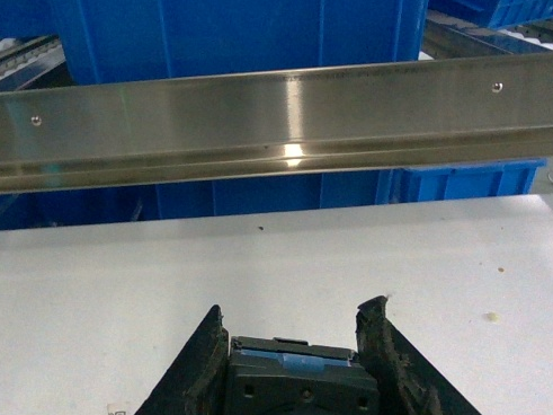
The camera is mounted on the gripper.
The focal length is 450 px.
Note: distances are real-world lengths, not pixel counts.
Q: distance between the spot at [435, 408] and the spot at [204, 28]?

37.1 cm

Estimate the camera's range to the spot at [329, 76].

38.4 cm

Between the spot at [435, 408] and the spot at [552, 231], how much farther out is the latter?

42.2 cm

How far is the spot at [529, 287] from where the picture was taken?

43.4 cm

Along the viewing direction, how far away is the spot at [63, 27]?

37.4 cm

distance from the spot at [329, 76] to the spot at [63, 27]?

22.7 cm

